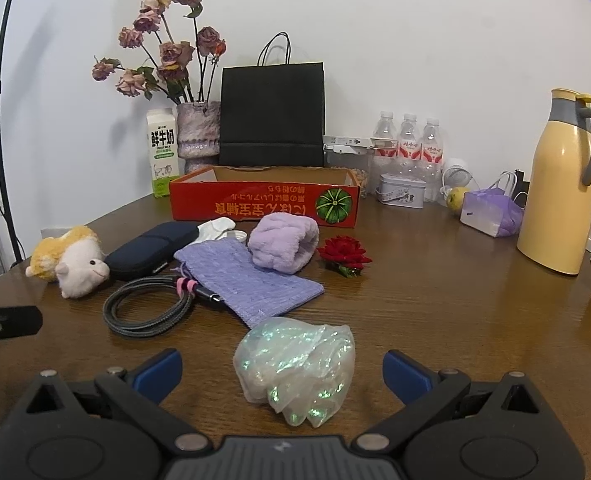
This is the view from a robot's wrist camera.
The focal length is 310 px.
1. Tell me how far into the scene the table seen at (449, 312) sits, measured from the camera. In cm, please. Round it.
approximately 28 cm
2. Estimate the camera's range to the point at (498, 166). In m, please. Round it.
approximately 0.73 m
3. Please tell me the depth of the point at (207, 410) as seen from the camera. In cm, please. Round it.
approximately 17 cm
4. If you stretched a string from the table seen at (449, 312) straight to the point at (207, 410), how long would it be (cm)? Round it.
approximately 24 cm
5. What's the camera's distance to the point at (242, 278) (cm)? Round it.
approximately 30 cm
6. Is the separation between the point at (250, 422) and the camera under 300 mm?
yep
